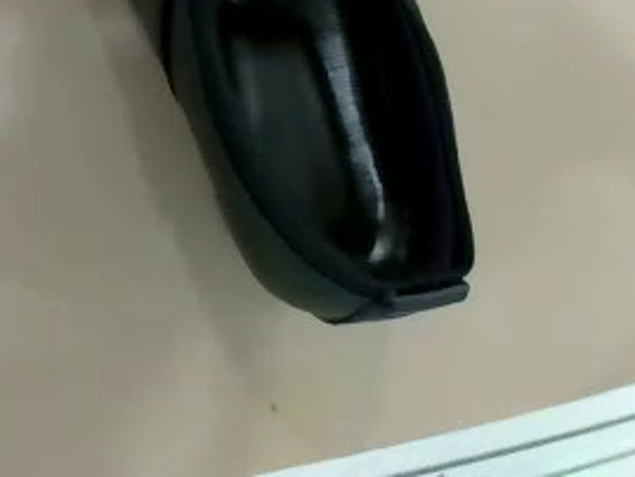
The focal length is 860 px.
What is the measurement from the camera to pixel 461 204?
258mm

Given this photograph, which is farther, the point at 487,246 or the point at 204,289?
the point at 487,246

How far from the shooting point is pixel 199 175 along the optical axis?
31.3cm

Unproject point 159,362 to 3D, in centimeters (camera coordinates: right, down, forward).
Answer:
(-6.0, 4.8, 32.2)

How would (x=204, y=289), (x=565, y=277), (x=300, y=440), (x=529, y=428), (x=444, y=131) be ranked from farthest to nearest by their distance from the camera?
(x=529, y=428), (x=565, y=277), (x=300, y=440), (x=204, y=289), (x=444, y=131)

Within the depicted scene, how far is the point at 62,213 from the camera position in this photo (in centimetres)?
29.8

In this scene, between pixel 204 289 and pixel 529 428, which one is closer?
pixel 204 289

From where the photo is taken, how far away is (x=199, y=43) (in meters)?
0.215

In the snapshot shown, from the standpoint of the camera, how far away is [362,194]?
0.836 feet

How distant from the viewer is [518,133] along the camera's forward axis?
35.7cm

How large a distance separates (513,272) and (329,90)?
0.523 ft

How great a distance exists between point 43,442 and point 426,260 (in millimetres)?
165

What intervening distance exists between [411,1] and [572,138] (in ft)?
0.517

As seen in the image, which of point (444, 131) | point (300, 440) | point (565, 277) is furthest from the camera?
point (565, 277)

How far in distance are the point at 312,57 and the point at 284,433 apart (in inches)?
6.62

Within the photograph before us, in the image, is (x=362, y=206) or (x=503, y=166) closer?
(x=362, y=206)

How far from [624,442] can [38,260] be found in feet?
1.535

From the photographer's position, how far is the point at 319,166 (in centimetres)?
25.1

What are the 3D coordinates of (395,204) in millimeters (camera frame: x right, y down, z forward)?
(24, -10, 257)

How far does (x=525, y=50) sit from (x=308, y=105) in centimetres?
14.5

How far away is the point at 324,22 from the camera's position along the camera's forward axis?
240 mm

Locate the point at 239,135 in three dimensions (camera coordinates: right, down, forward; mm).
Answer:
(-20, -27, 224)

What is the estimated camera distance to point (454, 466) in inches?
21.61
